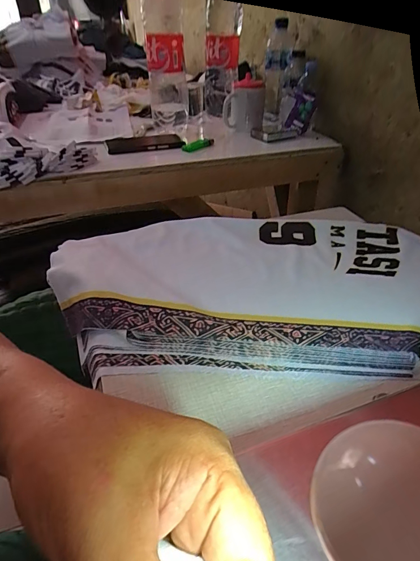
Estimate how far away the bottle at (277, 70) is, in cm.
90.2
